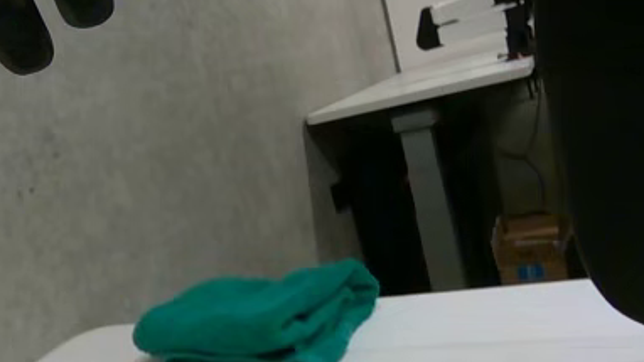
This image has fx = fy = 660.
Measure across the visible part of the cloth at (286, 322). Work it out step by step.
True size: about 24.5 cm
Edges: (136, 344), (371, 310)
Apparent size = sqrt((371 - 136)^2 + (344 - 310)^2) = 237 px
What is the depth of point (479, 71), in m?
1.733
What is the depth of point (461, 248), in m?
1.736
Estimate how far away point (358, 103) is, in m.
1.761
